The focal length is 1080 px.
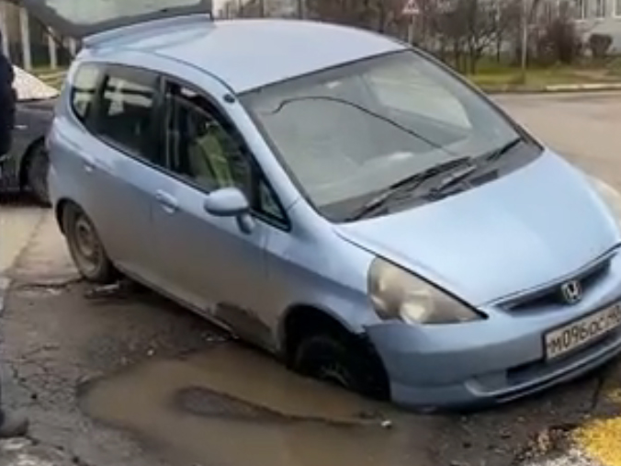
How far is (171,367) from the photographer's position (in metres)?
5.56

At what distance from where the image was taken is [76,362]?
5.66 meters

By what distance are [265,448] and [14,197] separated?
7.45 m

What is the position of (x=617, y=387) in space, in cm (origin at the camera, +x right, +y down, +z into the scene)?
(145, 73, 508)

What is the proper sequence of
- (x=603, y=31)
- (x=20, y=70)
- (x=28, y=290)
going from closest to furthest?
1. (x=28, y=290)
2. (x=20, y=70)
3. (x=603, y=31)

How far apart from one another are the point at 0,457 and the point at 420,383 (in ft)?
5.78

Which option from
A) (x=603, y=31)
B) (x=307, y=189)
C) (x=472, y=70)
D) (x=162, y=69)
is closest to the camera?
(x=307, y=189)

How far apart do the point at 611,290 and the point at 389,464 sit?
1.40 m

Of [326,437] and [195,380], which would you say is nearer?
[326,437]

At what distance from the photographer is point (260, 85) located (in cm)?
564

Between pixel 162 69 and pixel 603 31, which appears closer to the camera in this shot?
pixel 162 69

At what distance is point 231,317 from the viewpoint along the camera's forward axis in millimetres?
5547

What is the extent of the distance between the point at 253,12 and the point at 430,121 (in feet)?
247

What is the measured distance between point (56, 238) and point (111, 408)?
14.4ft

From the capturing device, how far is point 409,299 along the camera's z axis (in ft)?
14.9

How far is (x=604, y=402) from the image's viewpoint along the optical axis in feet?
16.0

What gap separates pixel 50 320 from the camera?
6.50 meters

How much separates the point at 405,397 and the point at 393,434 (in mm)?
208

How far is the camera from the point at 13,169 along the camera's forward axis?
10851mm

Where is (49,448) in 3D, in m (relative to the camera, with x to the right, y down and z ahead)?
(-1.08, 0.90, 4.48)

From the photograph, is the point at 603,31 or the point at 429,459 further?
the point at 603,31

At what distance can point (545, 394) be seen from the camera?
4.90 metres

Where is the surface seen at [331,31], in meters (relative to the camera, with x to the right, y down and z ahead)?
(0.12, -1.20, 6.43)
